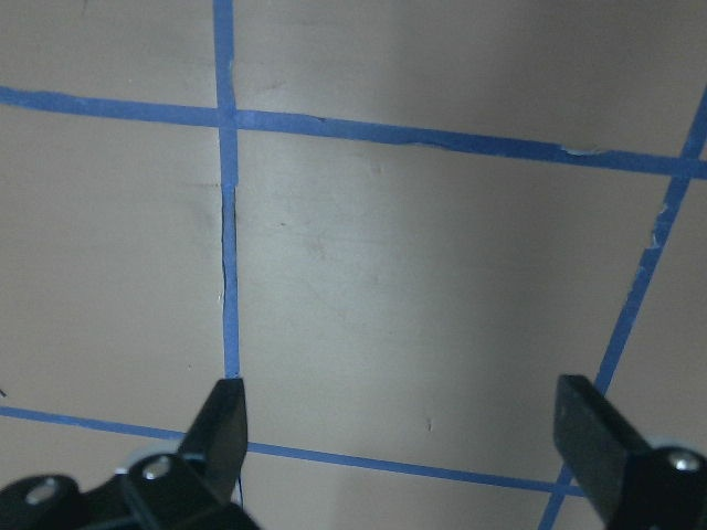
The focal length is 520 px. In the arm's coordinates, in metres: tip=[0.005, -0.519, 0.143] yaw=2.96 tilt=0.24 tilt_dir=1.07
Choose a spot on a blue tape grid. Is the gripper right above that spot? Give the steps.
Blue tape grid: pixel (683, 168)
Where the gripper would land: (407, 224)
Error right in the picture ≈ 0.140 m
Error up in the picture ≈ 0.033 m
Picture right, in the arm's axes = (cos(yaw), sin(yaw)) = (cos(2.96), sin(2.96)) = (-0.984, 0.181)
Picture up, in the arm's axes = (-sin(yaw), cos(yaw)) = (-0.181, -0.984)
Move = error right × picture right + error up × picture up = 0.140 × (-0.984, 0.181) + 0.033 × (-0.181, -0.984) = (-0.144, -0.007) m
New position = tip + move = (0.005, -0.519) + (-0.144, -0.007) = (-0.139, -0.526) m
Distance to move = √((-0.144)² + (-0.007)²) = 0.144 m
Lined up (within 0.02 m)? 0.144 ≥ 0.02, so no
